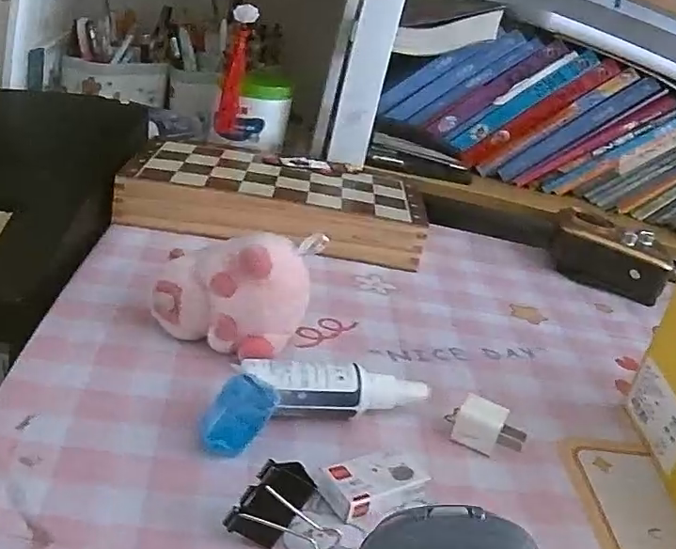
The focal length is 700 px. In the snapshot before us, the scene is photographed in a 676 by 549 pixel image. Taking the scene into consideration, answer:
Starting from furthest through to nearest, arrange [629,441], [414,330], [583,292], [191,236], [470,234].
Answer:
[470,234]
[583,292]
[191,236]
[414,330]
[629,441]

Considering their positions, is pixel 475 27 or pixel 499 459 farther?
pixel 475 27

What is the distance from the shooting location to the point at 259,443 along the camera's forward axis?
392 mm

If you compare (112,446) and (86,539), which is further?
(112,446)

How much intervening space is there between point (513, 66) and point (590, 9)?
0.16 meters

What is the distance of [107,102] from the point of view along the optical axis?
735mm

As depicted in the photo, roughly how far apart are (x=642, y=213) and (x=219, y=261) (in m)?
0.64

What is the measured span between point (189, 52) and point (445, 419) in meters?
0.64

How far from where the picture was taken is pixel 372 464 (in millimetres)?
371

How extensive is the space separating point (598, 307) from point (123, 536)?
1.714 ft

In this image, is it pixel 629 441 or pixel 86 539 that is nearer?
pixel 86 539

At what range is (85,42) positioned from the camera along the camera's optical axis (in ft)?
2.72

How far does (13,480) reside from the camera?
328 millimetres

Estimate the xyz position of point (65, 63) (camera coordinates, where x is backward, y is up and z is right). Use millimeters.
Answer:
(-852, 288, -361)

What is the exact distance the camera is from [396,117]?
824 millimetres

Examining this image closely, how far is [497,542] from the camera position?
0.12 m

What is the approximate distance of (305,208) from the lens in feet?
2.04

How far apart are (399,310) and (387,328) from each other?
3.9 cm

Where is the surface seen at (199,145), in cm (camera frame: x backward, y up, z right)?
(-72.5, 13.8, -14.6)

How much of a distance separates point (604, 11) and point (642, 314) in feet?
1.40

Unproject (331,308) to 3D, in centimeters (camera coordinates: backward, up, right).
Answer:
(-55.2, -2.7, -0.5)

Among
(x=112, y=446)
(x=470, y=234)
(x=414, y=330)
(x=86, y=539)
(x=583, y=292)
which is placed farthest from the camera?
(x=470, y=234)

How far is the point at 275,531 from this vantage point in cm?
31.7
